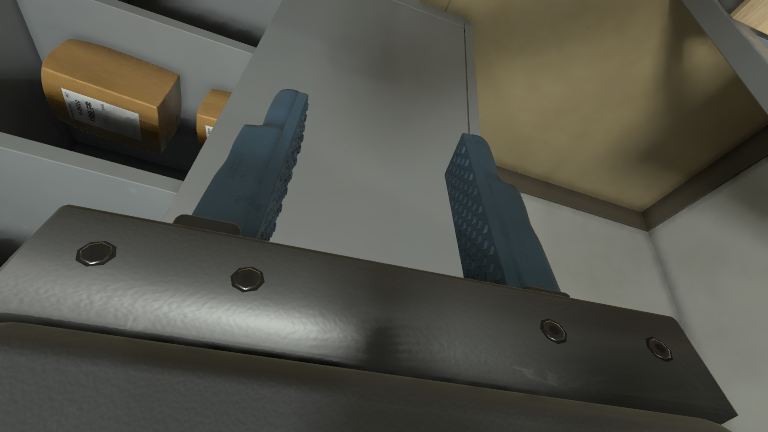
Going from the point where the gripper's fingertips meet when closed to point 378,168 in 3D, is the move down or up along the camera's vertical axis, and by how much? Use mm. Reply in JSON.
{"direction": "up", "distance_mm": 47}

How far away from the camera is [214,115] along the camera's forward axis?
77.7 cm

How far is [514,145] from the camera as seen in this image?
4.575 feet

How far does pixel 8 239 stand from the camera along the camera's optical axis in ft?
2.29

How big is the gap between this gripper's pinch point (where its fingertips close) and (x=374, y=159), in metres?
0.51

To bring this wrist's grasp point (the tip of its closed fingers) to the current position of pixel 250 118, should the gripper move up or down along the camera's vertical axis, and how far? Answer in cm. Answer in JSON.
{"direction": "up", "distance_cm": 12.2}

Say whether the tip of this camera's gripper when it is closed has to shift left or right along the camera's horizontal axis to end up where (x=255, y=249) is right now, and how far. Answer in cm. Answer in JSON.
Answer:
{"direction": "left", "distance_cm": 2.0}

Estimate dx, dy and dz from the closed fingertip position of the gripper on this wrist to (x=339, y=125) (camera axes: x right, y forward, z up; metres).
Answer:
(-0.074, 0.524, 0.123)

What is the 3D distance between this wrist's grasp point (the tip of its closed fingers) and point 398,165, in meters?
0.52

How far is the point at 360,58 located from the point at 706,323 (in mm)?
1327

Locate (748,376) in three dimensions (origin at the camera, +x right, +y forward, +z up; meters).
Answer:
(1.013, 1.110, -0.446)

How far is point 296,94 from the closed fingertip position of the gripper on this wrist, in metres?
0.03

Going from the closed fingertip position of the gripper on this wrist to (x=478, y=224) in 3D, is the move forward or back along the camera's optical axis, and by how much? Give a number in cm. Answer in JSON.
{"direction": "back", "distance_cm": 3.6}

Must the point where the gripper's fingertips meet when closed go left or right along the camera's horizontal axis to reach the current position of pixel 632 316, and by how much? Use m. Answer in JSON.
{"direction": "right", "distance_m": 0.048}

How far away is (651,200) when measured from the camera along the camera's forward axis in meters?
1.54

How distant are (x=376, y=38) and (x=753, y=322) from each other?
4.250ft

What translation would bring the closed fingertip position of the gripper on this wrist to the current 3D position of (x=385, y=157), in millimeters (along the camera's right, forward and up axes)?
(3, 515, 68)

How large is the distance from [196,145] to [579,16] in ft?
3.35

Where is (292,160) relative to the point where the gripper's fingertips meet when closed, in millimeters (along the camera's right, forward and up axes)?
(-28, -22, -12)

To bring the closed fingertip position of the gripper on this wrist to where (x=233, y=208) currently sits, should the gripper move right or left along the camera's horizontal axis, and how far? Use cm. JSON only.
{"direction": "left", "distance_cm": 3.2}
